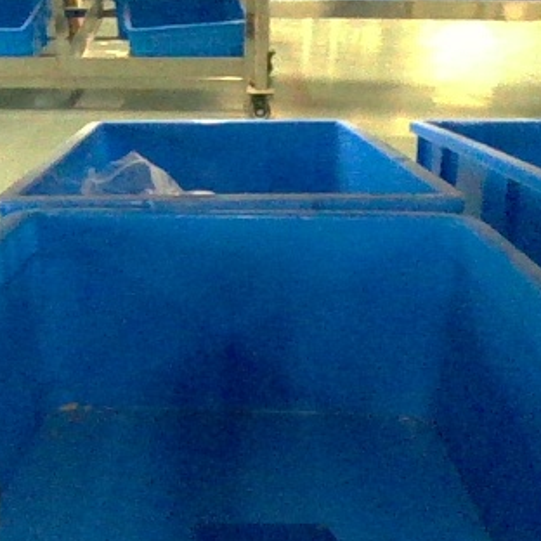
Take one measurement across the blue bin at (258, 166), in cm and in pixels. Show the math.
Real size ≈ 33.2 cm
Opposite edges: (43, 169), (414, 164)
Size in pixels = √((414 − 43)² + (169 − 164)²) = 371 px
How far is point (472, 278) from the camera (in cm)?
43.3
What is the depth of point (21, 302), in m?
0.47
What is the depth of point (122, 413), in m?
0.53
